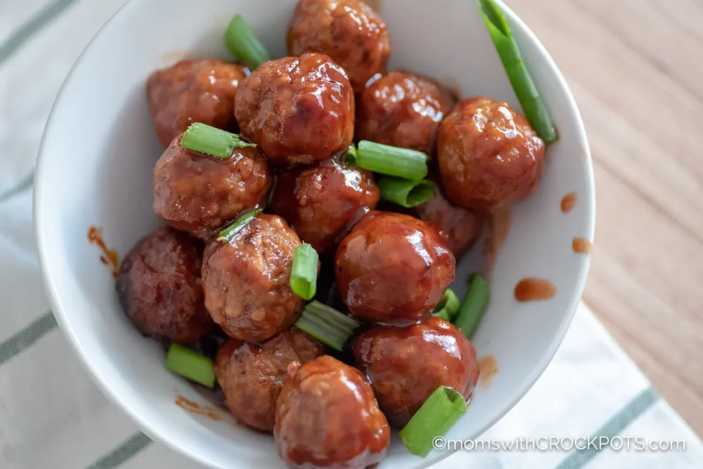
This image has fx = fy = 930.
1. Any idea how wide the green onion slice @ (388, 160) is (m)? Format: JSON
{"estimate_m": 0.008}
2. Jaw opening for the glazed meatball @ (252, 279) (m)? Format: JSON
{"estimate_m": 0.025}
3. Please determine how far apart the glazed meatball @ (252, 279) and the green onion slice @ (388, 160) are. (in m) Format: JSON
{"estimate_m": 0.050}
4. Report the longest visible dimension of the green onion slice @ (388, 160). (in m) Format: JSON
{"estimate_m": 0.022}
